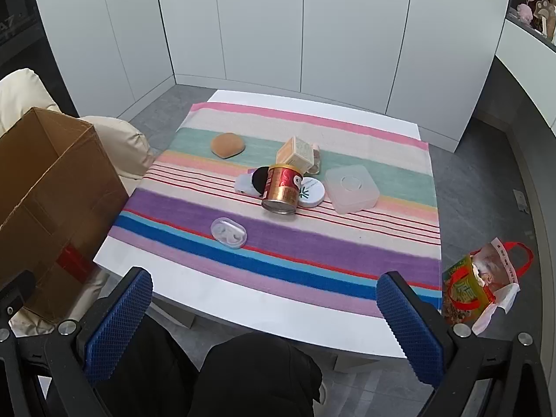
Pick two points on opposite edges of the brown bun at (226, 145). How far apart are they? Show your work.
Real size ≈ 6.7 cm
Endpoints: (212, 151), (242, 139)
Apparent size = √((242 - 212)² + (151 - 139)²) = 32 px
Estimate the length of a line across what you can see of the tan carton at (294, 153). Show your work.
Real size ≈ 6.3 cm
Endpoints: (280, 148), (314, 161)
Apparent size = √((314 - 280)² + (161 - 148)²) = 36 px
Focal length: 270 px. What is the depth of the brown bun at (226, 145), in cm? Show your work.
Distance = focal length × real size / apparent size = 270 × 6.7 / 32 = 56.5 cm
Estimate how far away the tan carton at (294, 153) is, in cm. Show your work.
Distance = focal length × real size / apparent size = 270 × 6.3 / 36 = 47.2 cm
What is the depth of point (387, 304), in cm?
9.5
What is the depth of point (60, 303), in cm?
34.6
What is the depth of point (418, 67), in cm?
96.9
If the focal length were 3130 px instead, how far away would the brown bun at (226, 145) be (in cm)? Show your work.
Distance = focal length × real size / apparent size = 3130 × 6.7 / 32 = 655.3 cm
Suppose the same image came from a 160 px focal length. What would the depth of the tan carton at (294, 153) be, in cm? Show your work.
Distance = focal length × real size / apparent size = 160 × 6.3 / 36 = 28.0 cm
